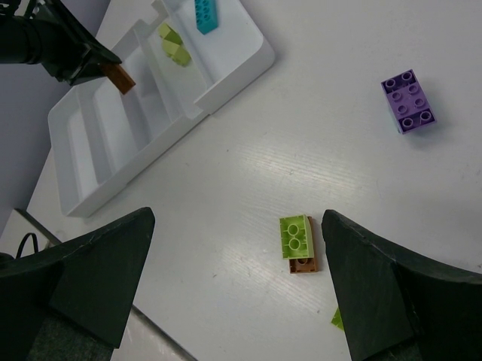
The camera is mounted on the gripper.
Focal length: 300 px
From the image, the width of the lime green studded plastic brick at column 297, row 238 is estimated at 3 cm.
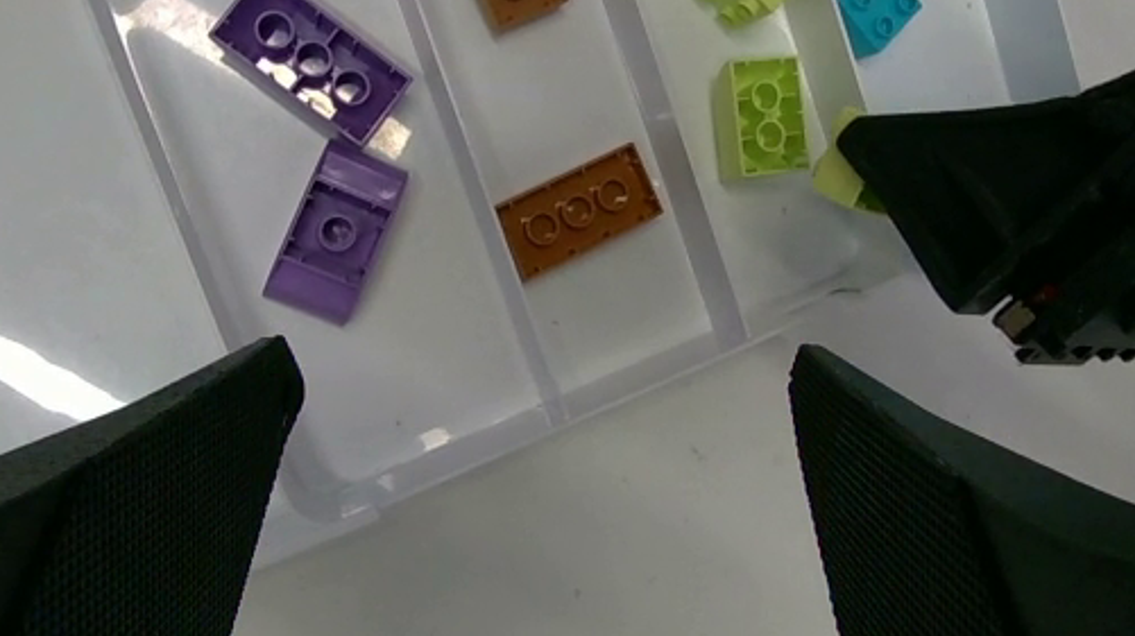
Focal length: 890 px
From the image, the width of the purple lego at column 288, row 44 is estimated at 4 cm.
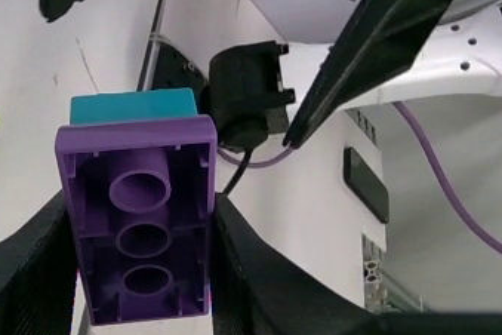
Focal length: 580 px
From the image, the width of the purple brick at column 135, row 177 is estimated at 3 cm.
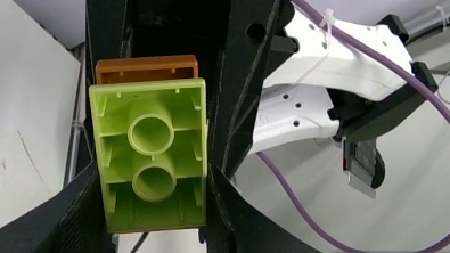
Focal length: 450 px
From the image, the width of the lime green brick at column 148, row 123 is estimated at 3 cm.
